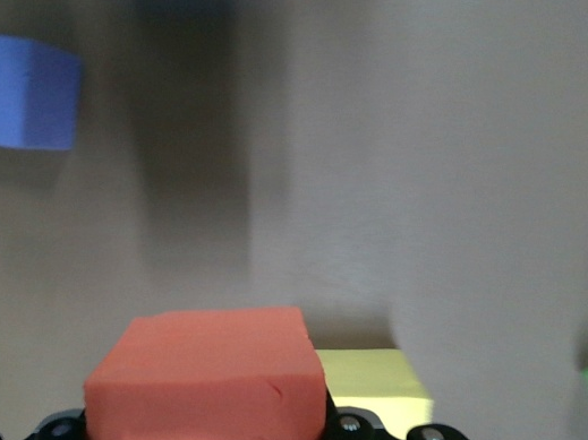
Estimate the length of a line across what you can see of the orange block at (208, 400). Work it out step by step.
True span ≈ 5.9 cm
Edges: (86, 407), (325, 395)
Span in pixels = √((325 - 86)² + (407 - 395)²) = 239 px
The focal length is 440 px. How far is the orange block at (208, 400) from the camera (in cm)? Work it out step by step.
Distance from the camera = focal length × true span / span in pixels = 440 × 5.9 / 239 = 10.9 cm
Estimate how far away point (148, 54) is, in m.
0.276
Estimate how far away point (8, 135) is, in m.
0.230
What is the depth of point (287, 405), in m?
0.108
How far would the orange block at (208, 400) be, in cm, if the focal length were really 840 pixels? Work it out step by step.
Distance from the camera = focal length × true span / span in pixels = 840 × 5.9 / 239 = 20.7 cm
